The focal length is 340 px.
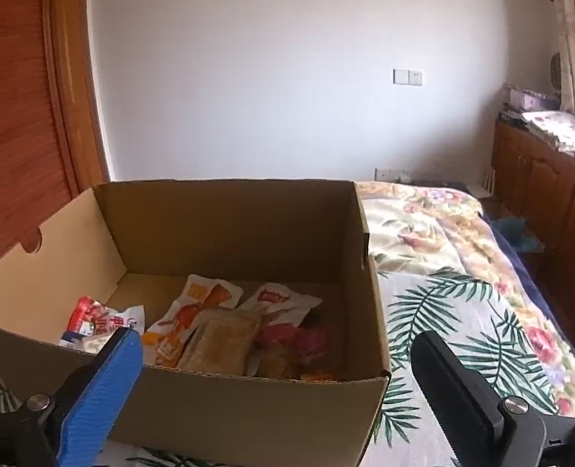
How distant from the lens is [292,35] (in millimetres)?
1671

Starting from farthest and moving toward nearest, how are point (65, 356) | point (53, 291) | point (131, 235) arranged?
point (131, 235) > point (53, 291) > point (65, 356)

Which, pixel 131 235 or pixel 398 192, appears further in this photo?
pixel 398 192

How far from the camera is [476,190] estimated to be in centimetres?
188.7

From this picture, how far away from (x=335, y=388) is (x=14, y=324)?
0.28m

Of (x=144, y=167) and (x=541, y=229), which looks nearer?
(x=541, y=229)

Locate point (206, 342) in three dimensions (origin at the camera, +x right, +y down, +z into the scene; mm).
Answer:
(-64, 87, 258)

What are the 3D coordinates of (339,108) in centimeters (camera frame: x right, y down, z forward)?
(29.9, -71.5, 185.5)

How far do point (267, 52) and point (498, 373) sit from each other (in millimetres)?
1892

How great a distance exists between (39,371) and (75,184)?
1.19m

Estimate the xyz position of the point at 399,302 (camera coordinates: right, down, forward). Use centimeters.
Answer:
(12.2, 7.5, 35.1)

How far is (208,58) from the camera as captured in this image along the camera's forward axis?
1.76 m

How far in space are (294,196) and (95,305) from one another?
0.24 m

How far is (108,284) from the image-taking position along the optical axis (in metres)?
0.37

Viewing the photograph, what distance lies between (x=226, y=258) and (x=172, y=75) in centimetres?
185.2

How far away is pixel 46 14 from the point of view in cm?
78.7

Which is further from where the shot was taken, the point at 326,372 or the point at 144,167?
the point at 144,167

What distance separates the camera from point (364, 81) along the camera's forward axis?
1.76 m

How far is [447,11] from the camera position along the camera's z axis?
4.868 feet

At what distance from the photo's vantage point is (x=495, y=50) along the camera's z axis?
5.039 ft

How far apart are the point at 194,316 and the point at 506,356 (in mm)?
314

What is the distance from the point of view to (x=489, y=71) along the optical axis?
63.29 inches

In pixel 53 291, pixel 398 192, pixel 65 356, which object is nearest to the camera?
pixel 65 356
